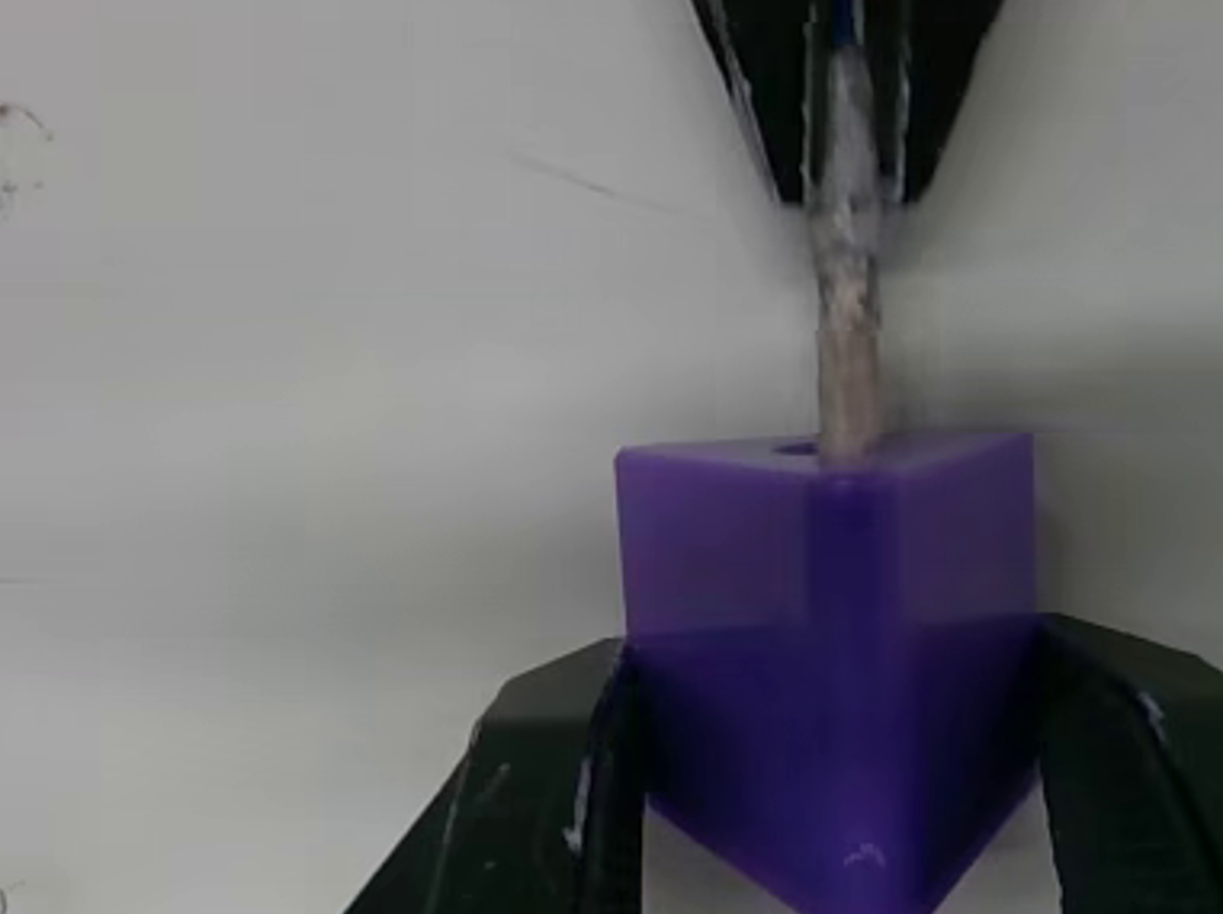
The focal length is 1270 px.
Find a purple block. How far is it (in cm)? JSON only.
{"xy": [832, 620], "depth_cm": 7.8}
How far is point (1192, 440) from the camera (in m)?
0.10
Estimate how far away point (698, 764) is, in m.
0.09
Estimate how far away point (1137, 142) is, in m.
0.10
